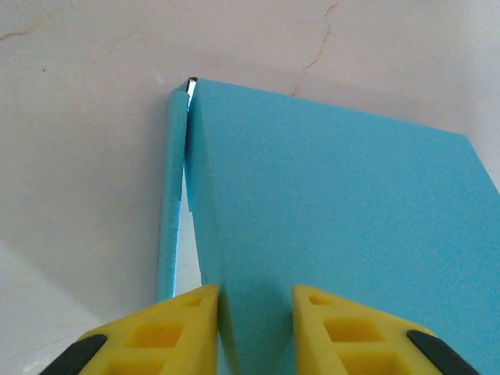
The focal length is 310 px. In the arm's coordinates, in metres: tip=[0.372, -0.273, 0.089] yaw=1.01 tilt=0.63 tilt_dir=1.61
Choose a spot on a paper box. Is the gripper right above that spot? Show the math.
Paper box: at (336, 226)
Where the gripper would land: (255, 301)
Offset right in the picture ≈ 0.039 m
Offset up in the picture ≈ 0.017 m
Picture right, in the arm's axes = (cos(yaw), sin(yaw)) = (cos(1.01), sin(1.01)) = (0.532, 0.847)
Picture up, in the arm's axes = (-sin(yaw), cos(yaw)) = (-0.847, 0.532)
Move = offset right × picture right + offset up × picture up = 0.039 × (0.532, 0.847) + 0.017 × (-0.847, 0.532) = (0.006, 0.042) m
New position = tip + move = (0.372, -0.273) + (0.006, 0.042) = (0.378, -0.231) m
Distance to move = √(0.006² + 0.042²) = 0.042 m
Lined up (within 0.02 m)? 0.042 ≥ 0.02, so no
